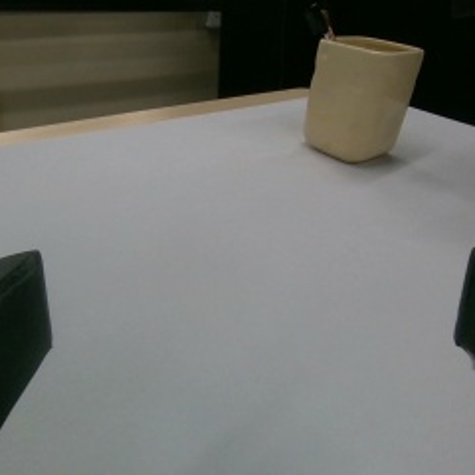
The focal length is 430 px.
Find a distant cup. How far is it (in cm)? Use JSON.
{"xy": [363, 97], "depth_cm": 40.5}
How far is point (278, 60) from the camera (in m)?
1.51
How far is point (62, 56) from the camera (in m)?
1.46
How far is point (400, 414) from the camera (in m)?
0.20
